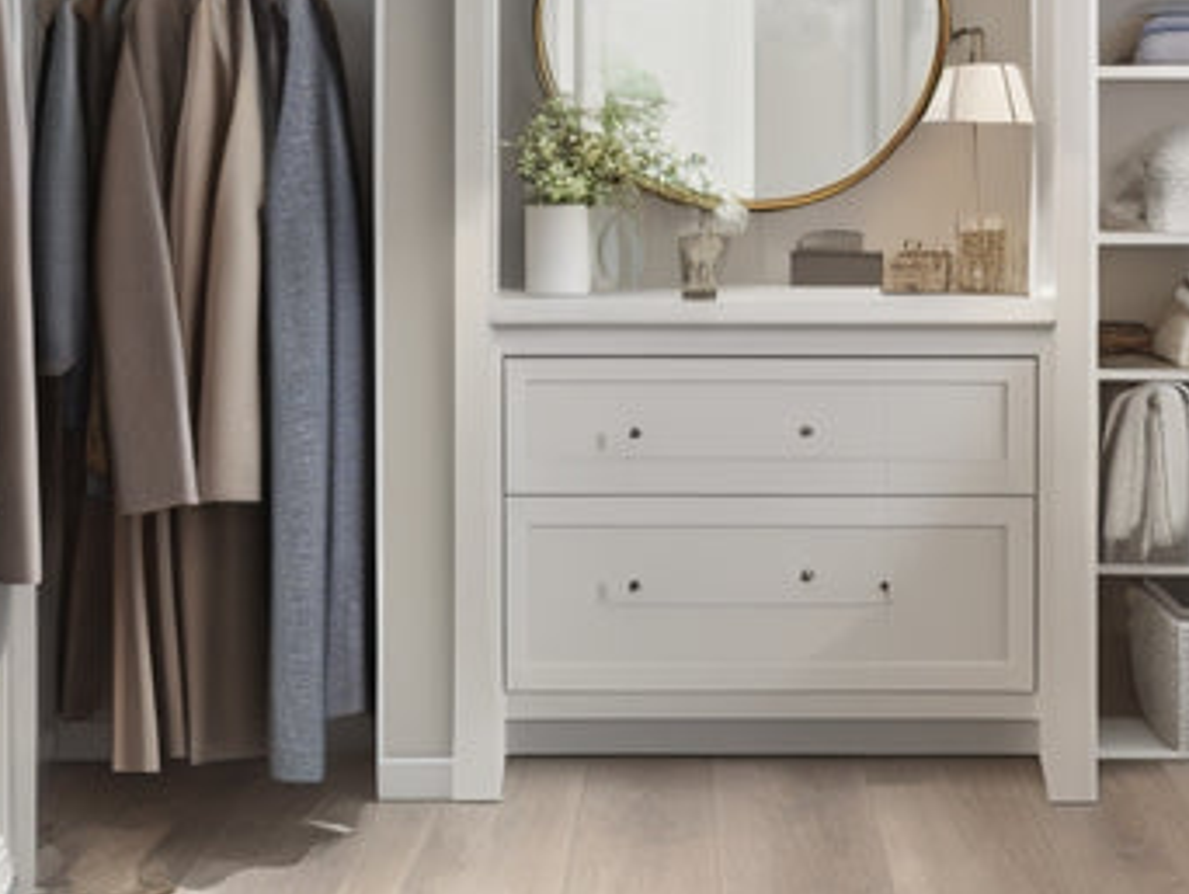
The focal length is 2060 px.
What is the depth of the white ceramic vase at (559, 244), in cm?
395.7
